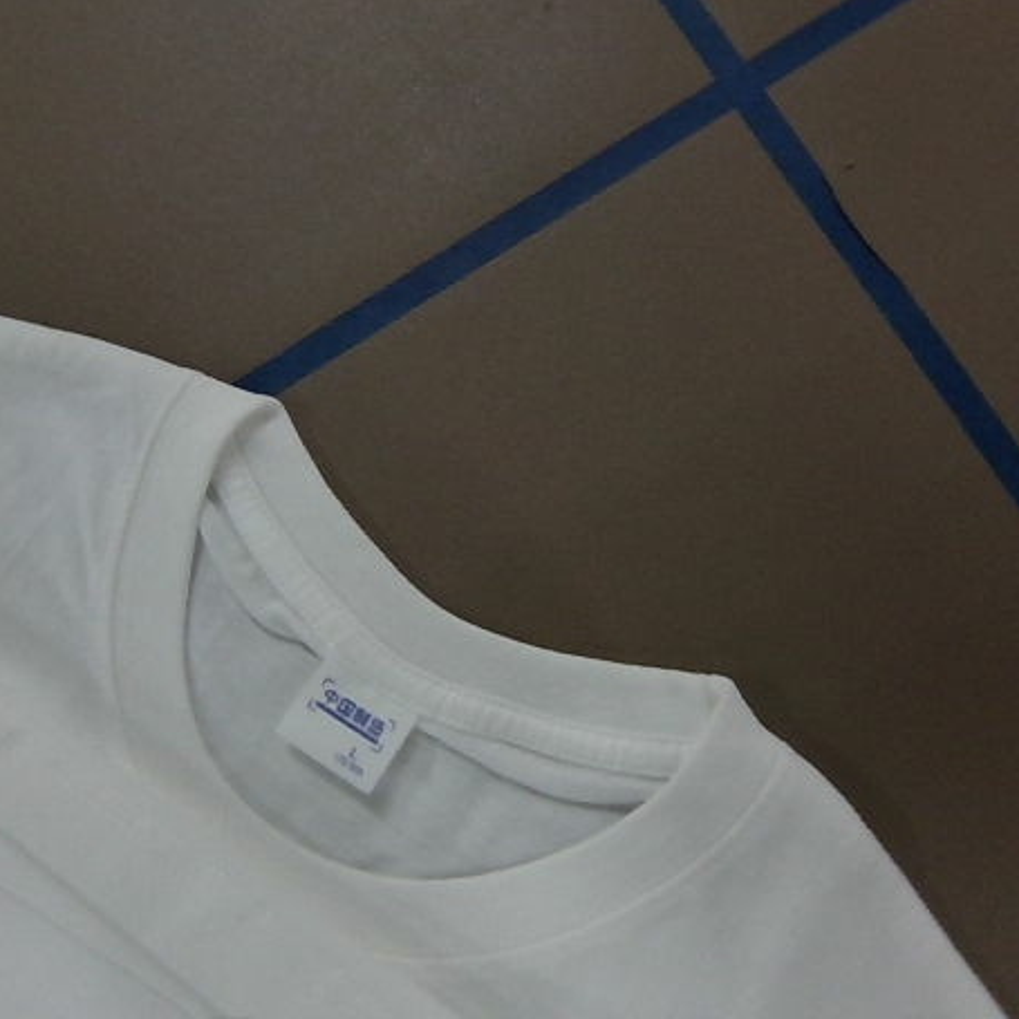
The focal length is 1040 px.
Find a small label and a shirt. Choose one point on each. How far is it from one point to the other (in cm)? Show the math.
Small label: at (339, 722), depth ~ 27.5 cm
Shirt: at (101, 666), depth ~ 27.9 cm
Difference across the image ~ 6.6 cm
Depth difference = 27.9 - 27.5 = 0.4 cm
Straight-line distance = sqrt(difference across the image**2 + depth difference**2) = sqrt(6.6**2 + 0.4**2) = 6.6 cm
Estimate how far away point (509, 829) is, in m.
0.270
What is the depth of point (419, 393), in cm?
29.0
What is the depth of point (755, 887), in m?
0.268
